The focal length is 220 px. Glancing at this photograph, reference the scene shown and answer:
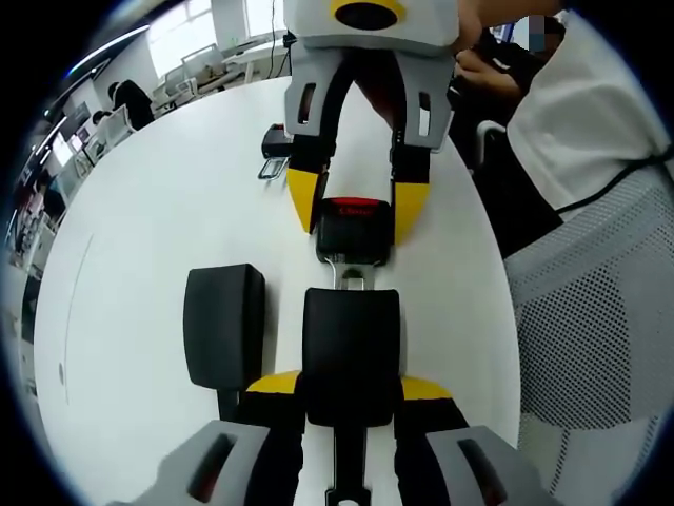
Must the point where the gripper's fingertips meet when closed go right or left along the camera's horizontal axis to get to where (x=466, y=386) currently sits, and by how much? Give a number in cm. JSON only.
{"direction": "right", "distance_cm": 7.2}

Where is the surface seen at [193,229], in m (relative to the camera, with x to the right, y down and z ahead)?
(-0.136, -0.035, 0.162)

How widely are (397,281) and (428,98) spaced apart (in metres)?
0.118

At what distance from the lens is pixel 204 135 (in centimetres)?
23.6

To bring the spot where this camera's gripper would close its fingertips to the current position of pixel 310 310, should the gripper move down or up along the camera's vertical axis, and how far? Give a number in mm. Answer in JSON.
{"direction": "up", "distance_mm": 37}

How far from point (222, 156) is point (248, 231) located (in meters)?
0.129

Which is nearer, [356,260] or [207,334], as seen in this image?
[207,334]

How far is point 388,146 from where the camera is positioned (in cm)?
20.8

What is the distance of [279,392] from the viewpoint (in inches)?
3.07

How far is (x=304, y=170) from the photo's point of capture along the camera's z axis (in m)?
0.127

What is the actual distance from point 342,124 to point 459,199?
6.35 inches

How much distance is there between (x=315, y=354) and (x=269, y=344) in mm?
42

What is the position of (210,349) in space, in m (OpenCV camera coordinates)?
(-0.075, 0.045, 0.100)

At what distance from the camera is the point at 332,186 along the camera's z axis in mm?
180

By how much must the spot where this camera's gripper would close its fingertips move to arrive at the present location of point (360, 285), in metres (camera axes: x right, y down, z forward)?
(0.005, -0.048, 0.024)

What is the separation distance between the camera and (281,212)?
0.168 metres

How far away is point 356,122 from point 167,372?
12.40 inches

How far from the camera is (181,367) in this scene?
114 millimetres

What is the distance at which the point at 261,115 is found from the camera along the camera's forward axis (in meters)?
0.248

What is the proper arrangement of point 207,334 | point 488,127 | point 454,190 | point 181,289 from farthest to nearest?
point 488,127, point 454,190, point 181,289, point 207,334

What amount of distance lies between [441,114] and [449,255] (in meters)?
0.099

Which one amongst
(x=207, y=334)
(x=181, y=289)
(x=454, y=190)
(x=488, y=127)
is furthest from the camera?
(x=488, y=127)

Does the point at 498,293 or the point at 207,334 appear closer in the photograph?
the point at 207,334

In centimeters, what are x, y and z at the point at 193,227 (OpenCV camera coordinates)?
(-13.7, -3.7, 16.3)

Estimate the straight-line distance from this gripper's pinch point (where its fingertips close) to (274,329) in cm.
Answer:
5.4

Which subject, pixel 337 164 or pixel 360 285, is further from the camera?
pixel 337 164

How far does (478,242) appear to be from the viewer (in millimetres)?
159
